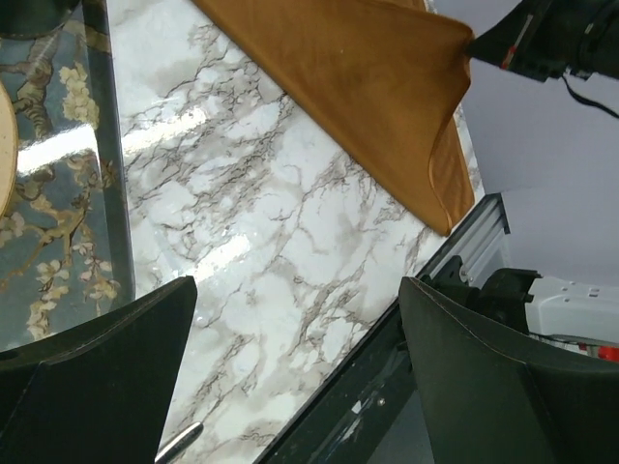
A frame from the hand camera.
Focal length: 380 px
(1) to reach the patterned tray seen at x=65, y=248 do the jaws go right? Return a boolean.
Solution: false
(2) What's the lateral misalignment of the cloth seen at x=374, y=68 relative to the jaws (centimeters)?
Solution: right by 8.7
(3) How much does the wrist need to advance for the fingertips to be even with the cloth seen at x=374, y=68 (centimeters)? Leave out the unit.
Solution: 39.7
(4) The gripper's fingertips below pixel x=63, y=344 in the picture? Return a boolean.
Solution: false
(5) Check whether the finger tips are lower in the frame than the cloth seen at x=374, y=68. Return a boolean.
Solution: true
